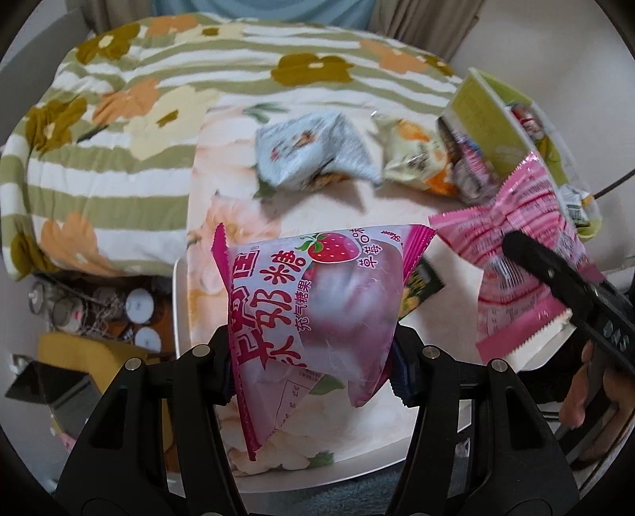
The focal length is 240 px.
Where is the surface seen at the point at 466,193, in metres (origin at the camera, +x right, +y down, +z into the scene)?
(0.174, -0.057, 0.245)

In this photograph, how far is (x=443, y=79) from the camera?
81.0 cm

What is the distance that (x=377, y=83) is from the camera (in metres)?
0.672

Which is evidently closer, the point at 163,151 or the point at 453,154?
the point at 453,154

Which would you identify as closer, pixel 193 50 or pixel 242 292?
pixel 242 292

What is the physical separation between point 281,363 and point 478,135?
0.403m

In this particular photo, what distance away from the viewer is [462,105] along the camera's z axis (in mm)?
311

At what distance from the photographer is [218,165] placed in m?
0.245

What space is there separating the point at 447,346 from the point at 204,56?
38.09 inches

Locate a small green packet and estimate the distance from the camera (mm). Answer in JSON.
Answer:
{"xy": [421, 290], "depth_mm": 229}

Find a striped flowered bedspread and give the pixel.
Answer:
(111, 131)

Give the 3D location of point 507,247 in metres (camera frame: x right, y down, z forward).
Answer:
(0.118, 0.003, 0.119)

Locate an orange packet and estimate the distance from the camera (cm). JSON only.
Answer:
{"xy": [421, 159], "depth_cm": 23.5}

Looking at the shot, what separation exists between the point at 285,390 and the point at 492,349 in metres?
0.156

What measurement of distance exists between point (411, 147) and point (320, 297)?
0.740 feet

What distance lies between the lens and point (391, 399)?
0.618 ft

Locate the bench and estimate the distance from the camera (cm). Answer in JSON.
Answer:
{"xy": [357, 441], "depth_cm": 16.4}

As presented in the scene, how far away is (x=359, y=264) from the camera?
0.086 m

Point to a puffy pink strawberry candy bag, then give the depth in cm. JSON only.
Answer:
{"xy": [318, 302], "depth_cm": 8.0}

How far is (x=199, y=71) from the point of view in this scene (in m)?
0.561

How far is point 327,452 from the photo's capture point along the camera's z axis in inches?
6.07

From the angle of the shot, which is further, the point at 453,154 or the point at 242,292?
the point at 453,154
